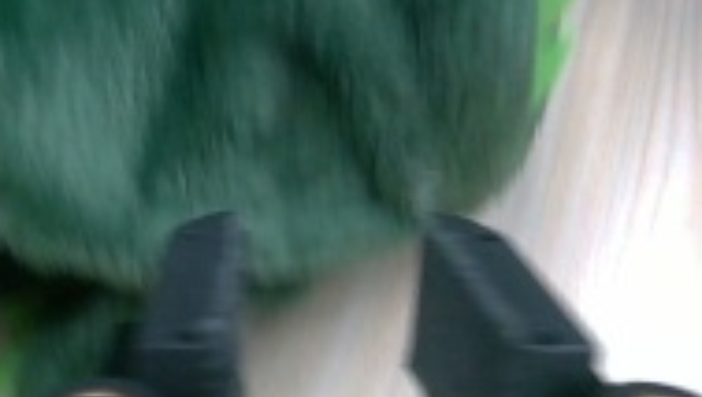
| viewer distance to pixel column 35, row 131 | 0.14 m |
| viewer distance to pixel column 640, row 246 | 0.20 m |
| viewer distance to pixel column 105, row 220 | 0.14 m |
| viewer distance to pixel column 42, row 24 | 0.14 m |
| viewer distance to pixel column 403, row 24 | 0.16 m |
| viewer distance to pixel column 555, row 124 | 0.22 m |
